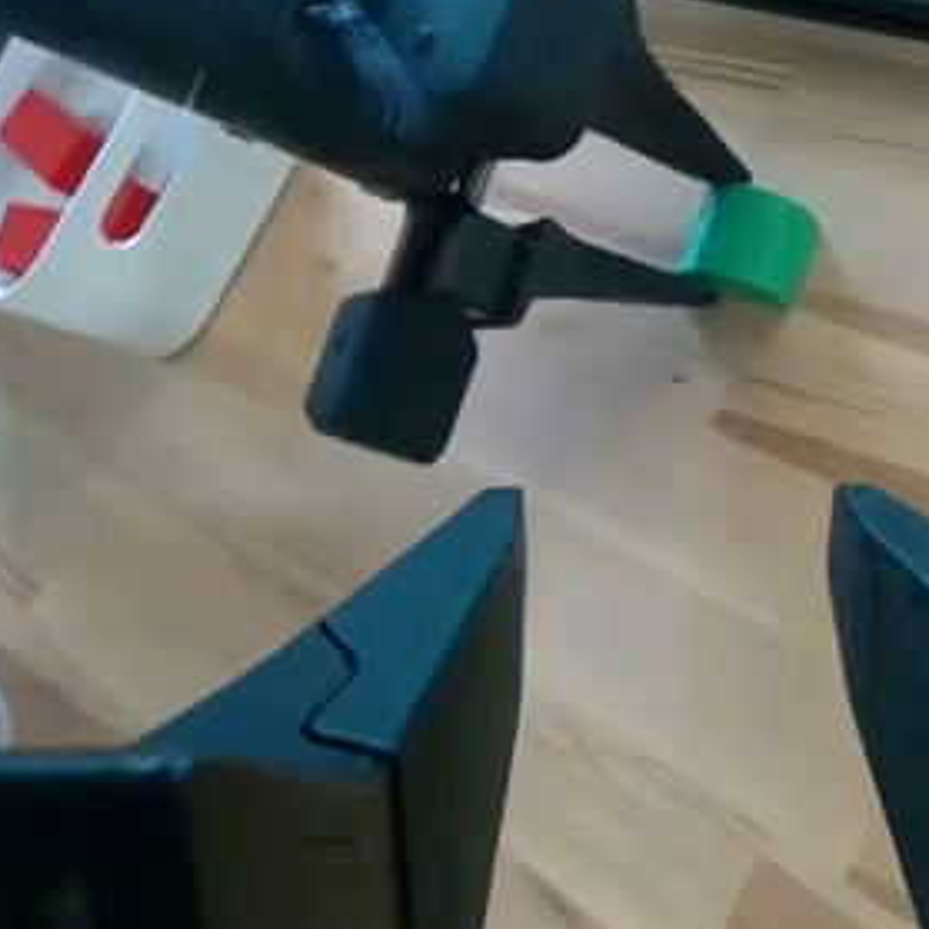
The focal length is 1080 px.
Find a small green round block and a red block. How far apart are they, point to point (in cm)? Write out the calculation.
Small green round block: at (754, 241), depth ~ 32.4 cm
Red block: at (51, 141), depth ~ 48.9 cm
Offset in the image plane ~ 30.0 cm
Depth offset = 48.9 - 32.4 = 16.5 cm
Straight-line distance = sqrt(offset in the image plane**2 + depth offset**2) = sqrt(30.0**2 + 16.5**2) = 34.2 cm
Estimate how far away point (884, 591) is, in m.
0.090
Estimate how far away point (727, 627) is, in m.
0.305
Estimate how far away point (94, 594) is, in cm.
41.7
